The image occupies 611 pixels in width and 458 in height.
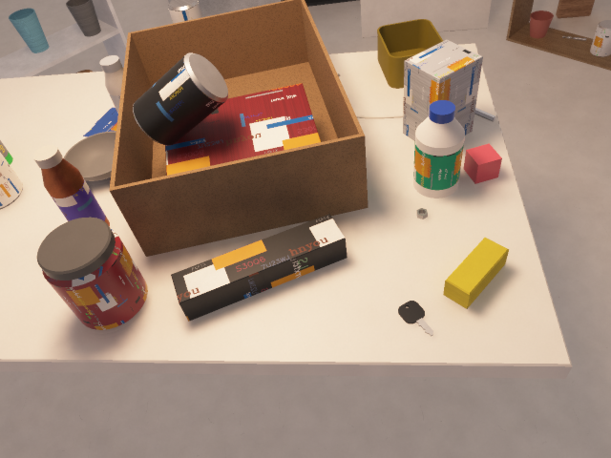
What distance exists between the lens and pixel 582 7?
2.078 metres

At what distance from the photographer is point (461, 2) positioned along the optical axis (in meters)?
2.065

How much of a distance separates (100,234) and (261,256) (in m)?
0.177

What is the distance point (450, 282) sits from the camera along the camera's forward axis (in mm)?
550

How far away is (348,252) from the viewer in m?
0.633

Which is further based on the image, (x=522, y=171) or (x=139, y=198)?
(x=522, y=171)

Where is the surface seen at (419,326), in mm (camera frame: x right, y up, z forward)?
(123, -106, 551)

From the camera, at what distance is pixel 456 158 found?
0.634 metres

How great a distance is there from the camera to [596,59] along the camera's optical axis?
73.92 inches

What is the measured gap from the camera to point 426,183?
2.180 feet

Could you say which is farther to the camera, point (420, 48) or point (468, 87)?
point (420, 48)

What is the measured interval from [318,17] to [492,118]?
1.839m

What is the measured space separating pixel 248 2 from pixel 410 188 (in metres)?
1.708

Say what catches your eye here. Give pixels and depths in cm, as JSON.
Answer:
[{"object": "bowl", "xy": [94, 156], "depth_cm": 82.3}, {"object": "block", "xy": [475, 272], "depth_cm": 55.4}]

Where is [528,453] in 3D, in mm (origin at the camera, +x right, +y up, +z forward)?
(445, -449, 1017)

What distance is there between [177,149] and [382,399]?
28.83 inches

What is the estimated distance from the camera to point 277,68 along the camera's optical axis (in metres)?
0.943

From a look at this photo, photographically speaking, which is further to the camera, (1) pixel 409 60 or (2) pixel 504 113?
(2) pixel 504 113
